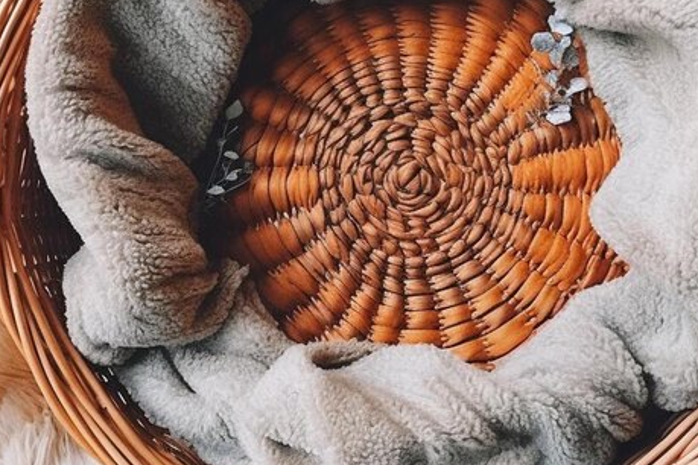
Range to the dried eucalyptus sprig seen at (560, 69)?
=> That's 100.9 centimeters.
